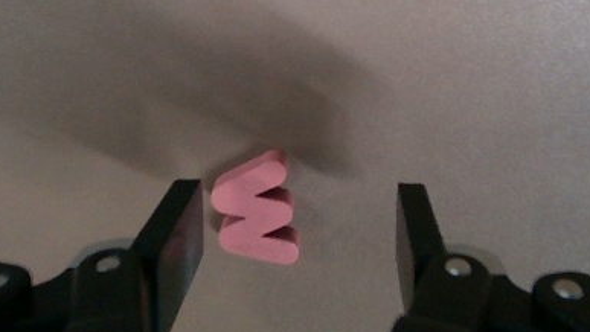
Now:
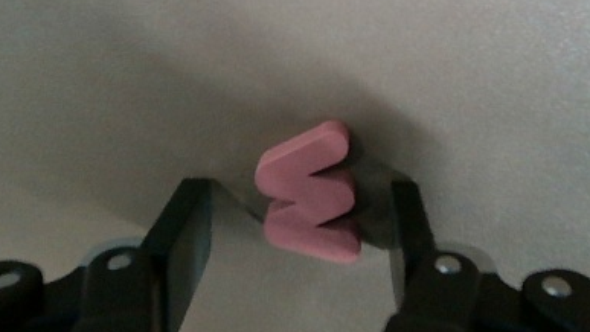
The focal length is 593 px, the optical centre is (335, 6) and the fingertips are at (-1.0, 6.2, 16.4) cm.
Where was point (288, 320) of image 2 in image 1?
[240, 311]
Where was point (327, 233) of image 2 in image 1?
[270, 241]
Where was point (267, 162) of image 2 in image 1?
[222, 183]
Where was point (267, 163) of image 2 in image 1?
[222, 185]
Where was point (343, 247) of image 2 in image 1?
[284, 252]
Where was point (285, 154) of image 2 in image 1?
[236, 178]
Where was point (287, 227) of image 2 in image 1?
[237, 237]
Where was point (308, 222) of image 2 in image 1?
[255, 233]
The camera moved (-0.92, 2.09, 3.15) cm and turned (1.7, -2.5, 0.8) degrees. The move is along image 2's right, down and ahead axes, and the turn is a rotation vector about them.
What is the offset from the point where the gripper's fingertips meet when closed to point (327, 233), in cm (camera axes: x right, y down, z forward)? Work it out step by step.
Match in image 1: (270, 241)
Lens distortion: small
With the camera's turn undone = (270, 241) rotated by (-1.7, 2.5, -0.8) degrees = (299, 261)
Shift in x = 299 − 327 = -28 px
Pixels from centre = 299 − 335 = -36 px
Depth = (focal length × move right − pixels from centre × move ahead) / shift = (593 × (-0.92) − (-36) × 3.15) / (-28) = (-545.56 − (-113.4)) / (-28) = -432.16 / (-28) = 15.4 cm
Right of the camera = (x − centre x) × depth / focal length = (327 − 335) × 15.4 / 593 = -0.2 cm
Down from the camera = (y − centre y) × depth / focal length = (233 − 6) × 15.4 / 593 = 5.9 cm
From the fingertips = (right, down, depth) − fingertips = (-0.2, 5.9, 15.4) − (-1.0, 6.2, 16.4) = (0.8, -0.3, -1.0) cm
Between the fingers? yes
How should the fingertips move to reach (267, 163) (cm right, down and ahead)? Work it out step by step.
Match in image 1: (222, 185)
Lens distortion: small
With the camera's turn undone = (222, 185) rotated by (-1.7, 2.5, -0.8) degrees = (250, 204)
Shift in y = 204 − 163 = 41 px
Pixels from centre = 204 − 6 = 198 px
Depth = (focal length × move down − pixels from centre × move ahead) / shift = (593 × 2.09 − 198 × 3.15) / 41 = (1239.37 − 623.7) / 41 = 615.67 / 41 = 15.0 cm
Right of the camera = (x − centre x) × depth / focal length = (267 − 335) × 15.0 / 593 = -1.7 cm
Down from the camera = (y − centre y) × depth / focal length = (163 − 6) × 15.0 / 593 = 4.0 cm
From the fingertips = (right, down, depth) − fingertips = (-1.7, 4.0, 15.0) − (-1.0, 6.2, 16.4) = (-0.7, -2.2, -1.4) cm
Between the fingers? no
